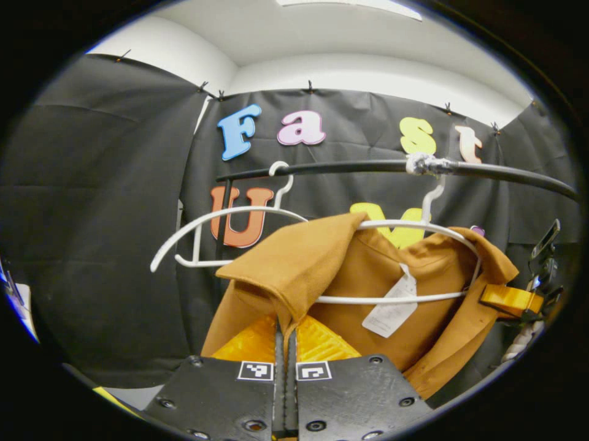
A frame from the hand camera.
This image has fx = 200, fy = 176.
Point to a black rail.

(350, 166)

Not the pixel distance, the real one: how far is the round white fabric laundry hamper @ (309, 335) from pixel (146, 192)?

no round white fabric laundry hamper in this image

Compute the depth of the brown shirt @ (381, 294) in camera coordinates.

17.4 cm

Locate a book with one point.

book not visible

